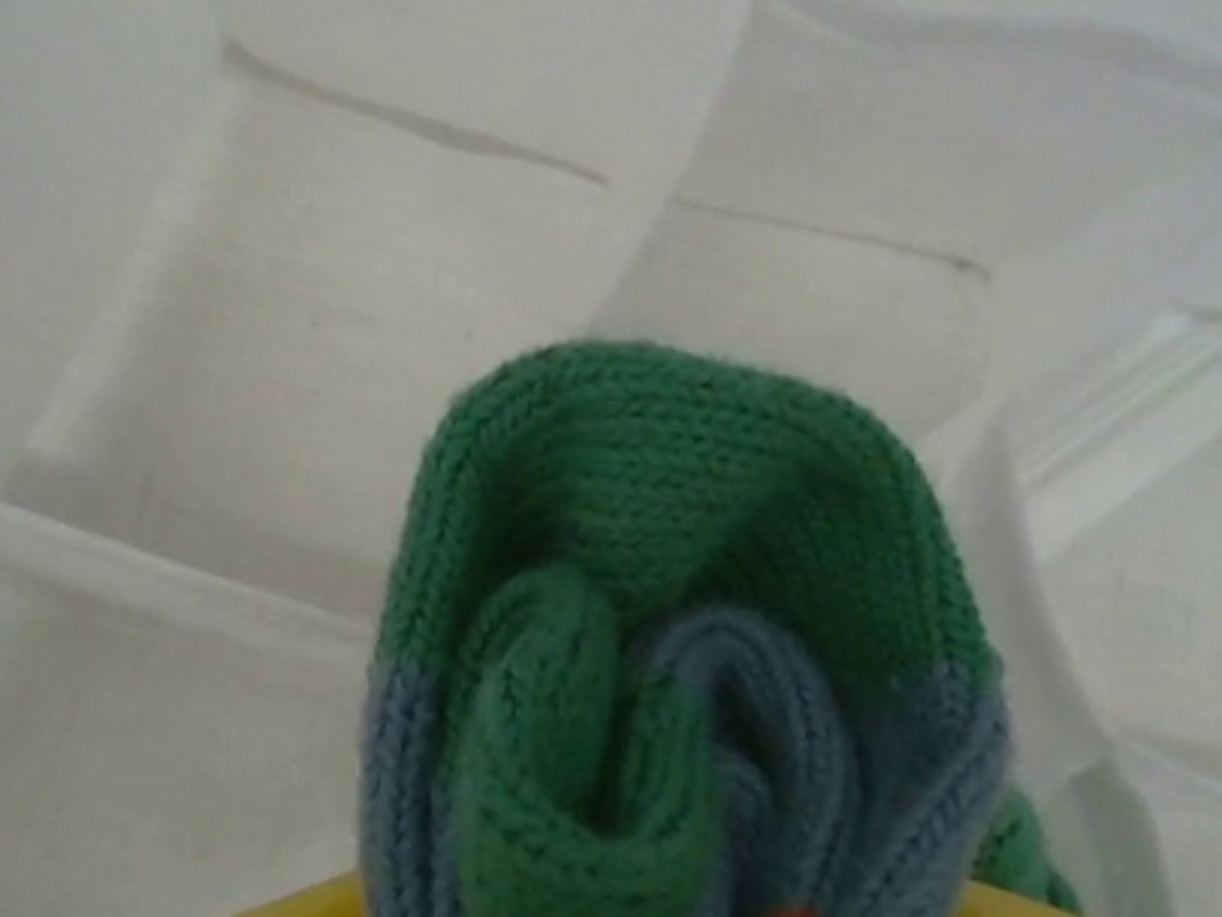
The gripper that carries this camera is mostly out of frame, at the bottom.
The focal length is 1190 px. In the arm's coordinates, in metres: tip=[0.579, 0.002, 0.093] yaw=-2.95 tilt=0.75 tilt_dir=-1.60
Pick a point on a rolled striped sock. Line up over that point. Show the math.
Rolled striped sock: pixel (659, 634)
Going straight down, the gripper lands at: (636, 910)
Gap right in the picture ≈ -0.004 m
Gap up in the picture ≈ 0.018 m
Picture right, in the arm's axes = (cos(yaw), sin(yaw)) = (cos(-2.95), sin(-2.95)) = (-0.982, -0.190)
Picture up, in the arm's axes = (-sin(yaw), cos(yaw)) = (0.190, -0.982)
Move = gap right × picture right + gap up × picture up = -0.004 × (-0.982, -0.190) + 0.018 × (0.190, -0.982) = (0.007, -0.017) m
Goal = tip + move = (0.579, 0.002) + (0.007, -0.017) = (0.586, -0.015) m
Distance to move = √(0.007² + (-0.017)²) = 0.018 m
Already lined up (within 0.02 m)? 0.018 < 0.02, so yes
